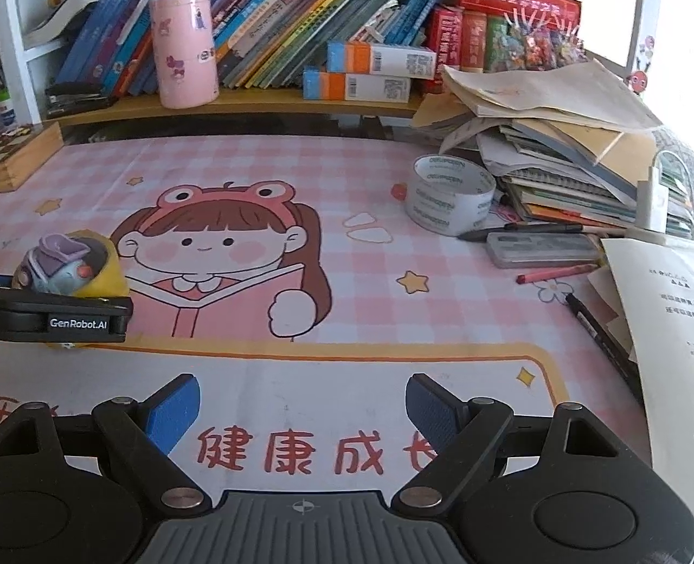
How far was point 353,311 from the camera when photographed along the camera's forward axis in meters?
0.279

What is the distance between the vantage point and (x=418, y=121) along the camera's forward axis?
1.543ft

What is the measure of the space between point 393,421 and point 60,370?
216 mm

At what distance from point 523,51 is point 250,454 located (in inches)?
21.88

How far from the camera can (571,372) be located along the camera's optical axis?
248 mm

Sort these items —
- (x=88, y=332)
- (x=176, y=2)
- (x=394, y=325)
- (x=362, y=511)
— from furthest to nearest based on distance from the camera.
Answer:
(x=176, y=2), (x=394, y=325), (x=88, y=332), (x=362, y=511)

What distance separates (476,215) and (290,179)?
0.194 m

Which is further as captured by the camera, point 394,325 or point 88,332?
point 394,325

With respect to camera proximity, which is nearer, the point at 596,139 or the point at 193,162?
the point at 596,139

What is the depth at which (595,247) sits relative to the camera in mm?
342

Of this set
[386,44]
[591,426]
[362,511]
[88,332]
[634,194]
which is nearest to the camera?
[362,511]

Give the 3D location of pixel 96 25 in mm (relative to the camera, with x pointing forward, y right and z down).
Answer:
(447, -377, -408)

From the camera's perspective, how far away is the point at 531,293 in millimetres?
306

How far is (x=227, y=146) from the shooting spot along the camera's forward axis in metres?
0.473

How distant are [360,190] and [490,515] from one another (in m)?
0.375

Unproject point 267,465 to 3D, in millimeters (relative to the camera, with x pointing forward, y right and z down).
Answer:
(193, -40, 96)

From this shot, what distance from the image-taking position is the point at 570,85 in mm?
387

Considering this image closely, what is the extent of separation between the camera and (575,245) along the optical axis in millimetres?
341

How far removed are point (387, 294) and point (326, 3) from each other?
16.82 inches

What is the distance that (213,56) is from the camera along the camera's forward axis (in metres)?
0.465

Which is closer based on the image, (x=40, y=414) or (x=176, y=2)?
(x=40, y=414)

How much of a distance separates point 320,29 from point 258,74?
0.370 ft

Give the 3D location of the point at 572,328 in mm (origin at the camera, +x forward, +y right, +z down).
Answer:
(280, 178, 35)
